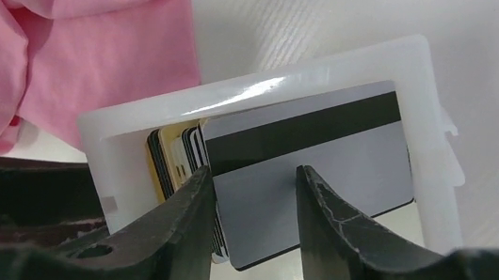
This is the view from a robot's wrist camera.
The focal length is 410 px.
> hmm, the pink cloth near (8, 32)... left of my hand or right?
Left.
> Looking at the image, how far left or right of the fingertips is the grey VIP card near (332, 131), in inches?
Right by 1.2 inches.
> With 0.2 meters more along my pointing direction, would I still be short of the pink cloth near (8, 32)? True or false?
False.
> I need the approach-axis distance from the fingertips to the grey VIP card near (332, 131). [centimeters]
~1.6 centimeters.
